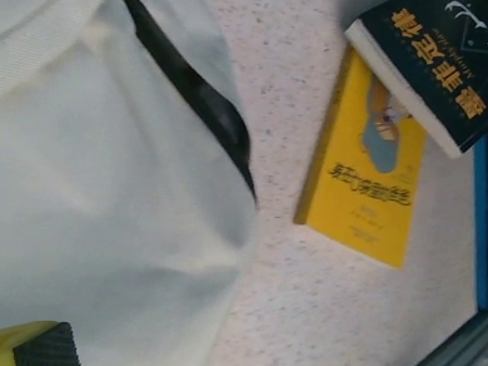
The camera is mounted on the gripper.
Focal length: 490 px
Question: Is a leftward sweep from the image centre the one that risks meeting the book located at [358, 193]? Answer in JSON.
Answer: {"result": "no"}

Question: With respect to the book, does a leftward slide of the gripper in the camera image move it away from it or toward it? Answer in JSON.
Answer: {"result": "away from it"}

